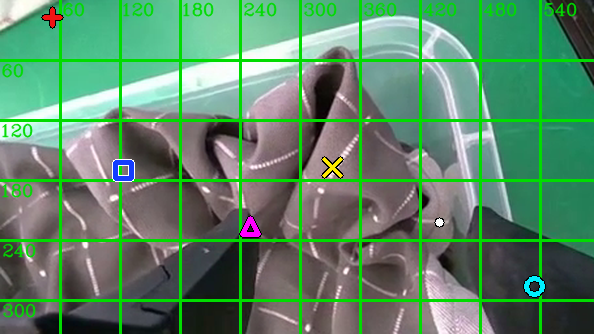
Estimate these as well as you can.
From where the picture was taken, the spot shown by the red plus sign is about 407 millimetres away.
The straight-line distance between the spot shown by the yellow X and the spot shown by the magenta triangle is 67 millimetres.
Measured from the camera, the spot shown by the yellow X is 156 millimetres away.
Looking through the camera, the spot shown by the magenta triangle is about 95 millimetres away.
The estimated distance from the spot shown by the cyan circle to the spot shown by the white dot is 101 millimetres.
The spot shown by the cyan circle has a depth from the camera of 74 millimetres.
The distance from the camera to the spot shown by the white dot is 174 millimetres.
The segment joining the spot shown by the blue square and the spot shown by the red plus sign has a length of 311 millimetres.
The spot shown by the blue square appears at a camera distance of 180 millimetres.
